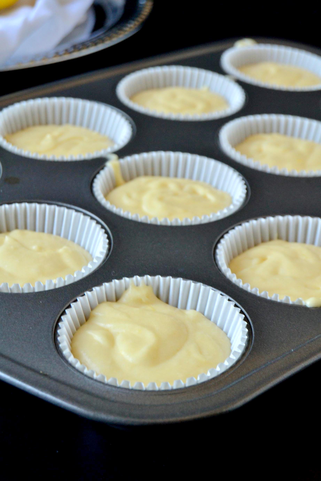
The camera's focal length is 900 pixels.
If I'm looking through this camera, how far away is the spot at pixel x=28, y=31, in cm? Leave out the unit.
44.2
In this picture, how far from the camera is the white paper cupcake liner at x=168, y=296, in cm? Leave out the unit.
34.8
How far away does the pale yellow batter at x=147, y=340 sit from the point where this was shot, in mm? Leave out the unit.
324
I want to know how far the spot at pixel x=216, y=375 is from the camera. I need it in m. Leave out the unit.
0.304
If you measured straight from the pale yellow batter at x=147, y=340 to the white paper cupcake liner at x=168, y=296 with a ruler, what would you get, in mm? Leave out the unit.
29
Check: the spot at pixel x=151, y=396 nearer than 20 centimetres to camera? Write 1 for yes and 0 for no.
0
